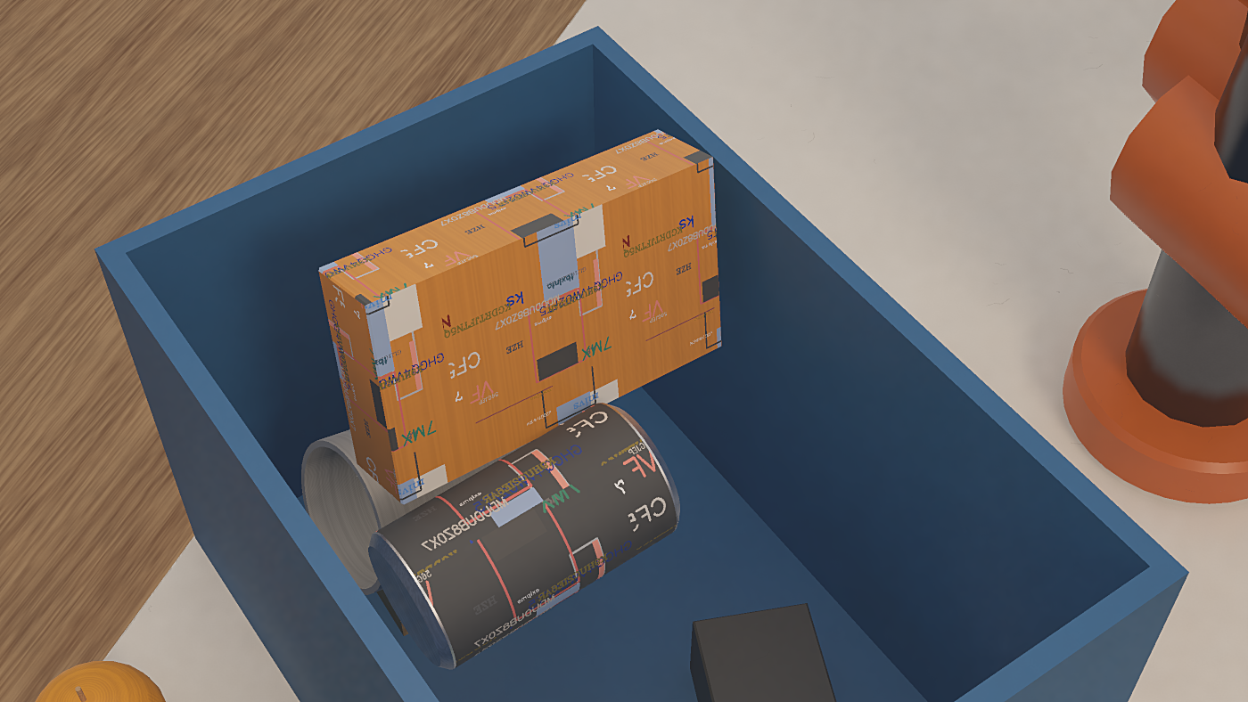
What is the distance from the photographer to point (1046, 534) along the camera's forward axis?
0.658 metres

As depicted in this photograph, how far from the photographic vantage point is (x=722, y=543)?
875 millimetres

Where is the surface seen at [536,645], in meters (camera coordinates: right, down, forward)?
(-0.044, 0.147, 0.835)

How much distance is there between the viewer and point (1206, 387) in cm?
86.2

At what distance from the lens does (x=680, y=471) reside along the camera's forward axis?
90.5 cm

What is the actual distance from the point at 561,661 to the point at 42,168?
1459mm

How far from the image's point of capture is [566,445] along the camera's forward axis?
0.709 m

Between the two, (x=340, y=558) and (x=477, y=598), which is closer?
(x=477, y=598)

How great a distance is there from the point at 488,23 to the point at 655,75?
1169 mm

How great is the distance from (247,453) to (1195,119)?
0.464 m

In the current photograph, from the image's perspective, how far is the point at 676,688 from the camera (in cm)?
82.0

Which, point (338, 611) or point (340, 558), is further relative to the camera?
point (340, 558)

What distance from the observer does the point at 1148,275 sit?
100.2 cm

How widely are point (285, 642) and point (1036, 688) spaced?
348 mm

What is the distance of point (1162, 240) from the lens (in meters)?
0.817

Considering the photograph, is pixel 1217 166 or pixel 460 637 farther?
pixel 1217 166

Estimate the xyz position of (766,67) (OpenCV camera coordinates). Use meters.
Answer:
(0.096, -0.191, 1.125)

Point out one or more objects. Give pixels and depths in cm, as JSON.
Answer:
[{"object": "can", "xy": [525, 534], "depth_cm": 68.6}]
